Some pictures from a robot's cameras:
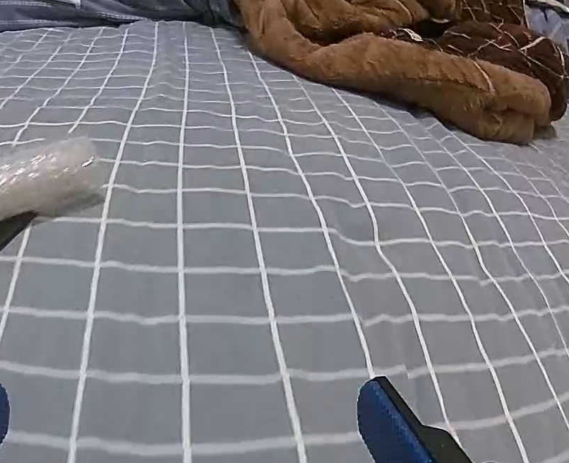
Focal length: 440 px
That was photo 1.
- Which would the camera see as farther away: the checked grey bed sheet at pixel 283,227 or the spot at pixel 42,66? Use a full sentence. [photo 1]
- As for the checked grey bed sheet at pixel 283,227 and the spot at pixel 42,66, the farther away is the spot at pixel 42,66.
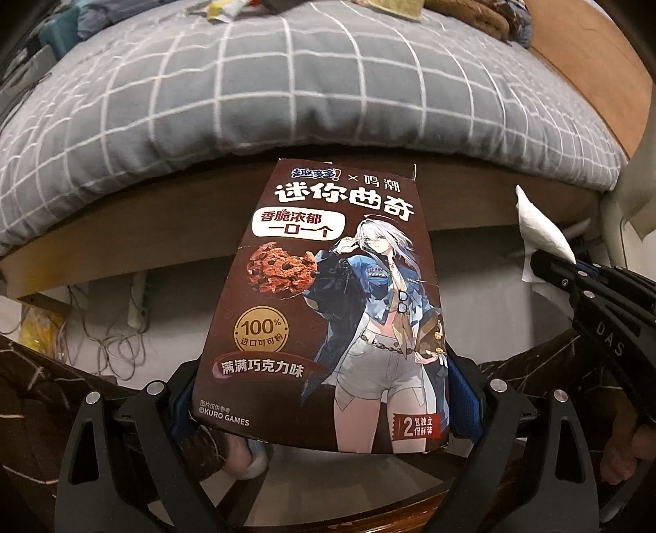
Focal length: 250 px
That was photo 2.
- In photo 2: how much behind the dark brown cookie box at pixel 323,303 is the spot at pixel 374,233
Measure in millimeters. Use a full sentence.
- The additional distance from the camera to the spot at pixel 374,233, beyond the dark brown cookie box at pixel 323,303, is 22 mm.
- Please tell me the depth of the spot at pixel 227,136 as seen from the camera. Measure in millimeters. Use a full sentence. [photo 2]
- From where the picture was taken, the spot at pixel 227,136 is about 138 mm away.
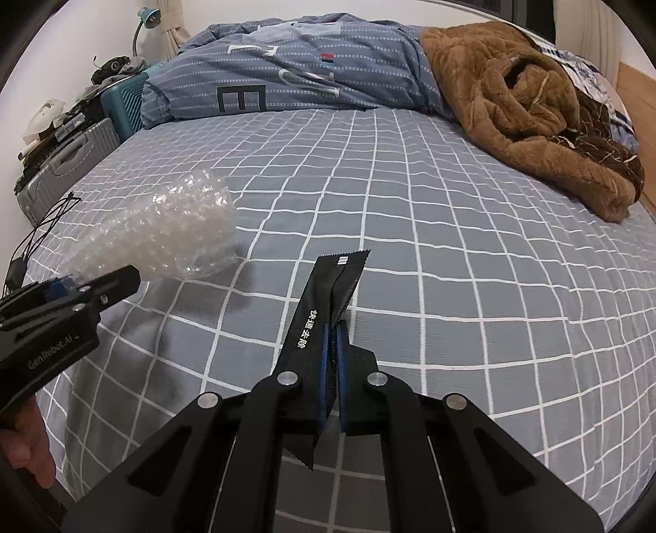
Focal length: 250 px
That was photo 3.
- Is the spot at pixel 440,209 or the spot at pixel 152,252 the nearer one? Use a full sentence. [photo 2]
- Between the spot at pixel 440,209 and the spot at pixel 152,252, the one closer to the camera is the spot at pixel 152,252.
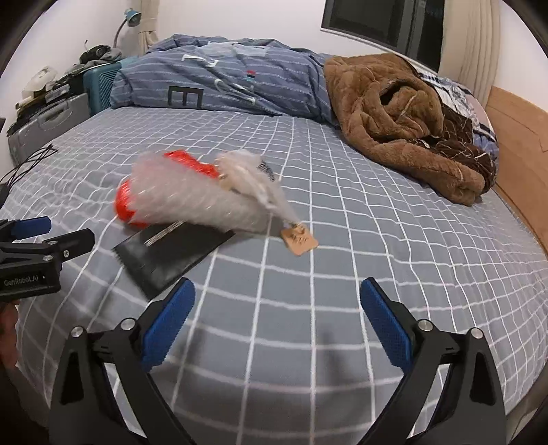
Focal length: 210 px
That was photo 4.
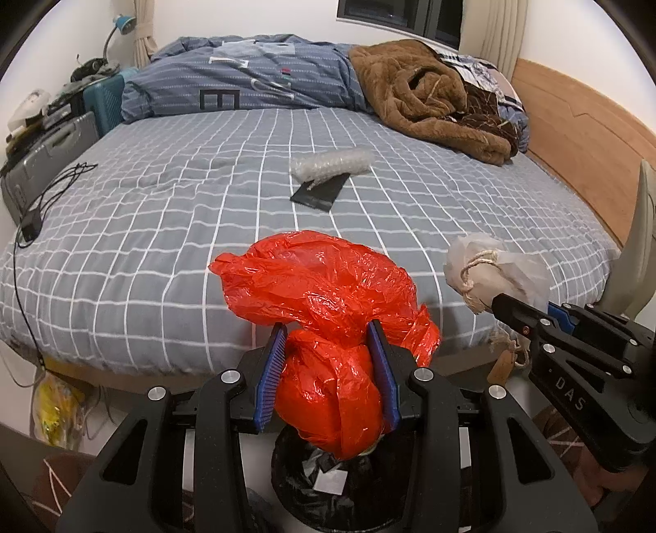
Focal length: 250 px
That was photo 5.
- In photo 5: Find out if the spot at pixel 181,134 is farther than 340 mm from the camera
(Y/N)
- Y
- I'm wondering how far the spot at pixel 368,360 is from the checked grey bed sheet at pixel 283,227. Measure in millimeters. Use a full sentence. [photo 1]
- The Euclidean distance from the checked grey bed sheet at pixel 283,227 to the spot at pixel 368,360 measures 112 mm.
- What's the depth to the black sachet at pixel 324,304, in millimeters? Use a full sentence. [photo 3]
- The camera is separated from the black sachet at pixel 324,304 by 124 mm.
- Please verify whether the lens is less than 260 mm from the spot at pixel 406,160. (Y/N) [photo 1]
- N
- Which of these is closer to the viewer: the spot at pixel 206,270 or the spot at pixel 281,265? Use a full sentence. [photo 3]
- When the spot at pixel 206,270 and the spot at pixel 281,265 are compared by distance to the camera, the closer is the spot at pixel 206,270.
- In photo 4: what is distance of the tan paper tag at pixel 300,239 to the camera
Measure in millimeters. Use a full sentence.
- The tan paper tag at pixel 300,239 has a depth from the camera of 234 mm.
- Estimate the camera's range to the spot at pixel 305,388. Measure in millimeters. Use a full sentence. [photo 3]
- From the lens, the spot at pixel 305,388 is about 74 mm away.
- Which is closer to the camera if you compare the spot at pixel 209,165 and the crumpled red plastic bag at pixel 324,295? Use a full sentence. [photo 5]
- Comparing the spot at pixel 209,165 and the crumpled red plastic bag at pixel 324,295, the smaller distance from the camera belongs to the crumpled red plastic bag at pixel 324,295.
